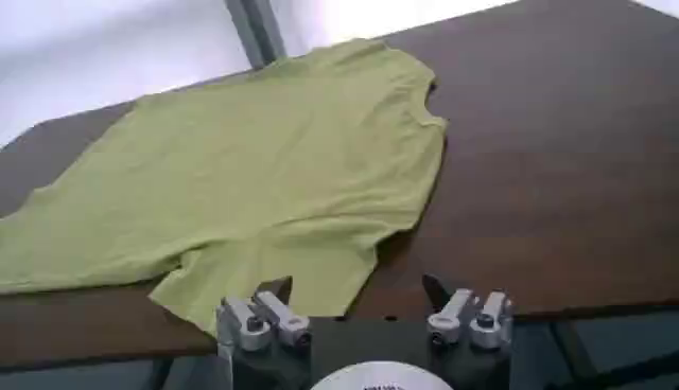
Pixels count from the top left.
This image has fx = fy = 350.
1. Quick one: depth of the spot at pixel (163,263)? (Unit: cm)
34 centimeters
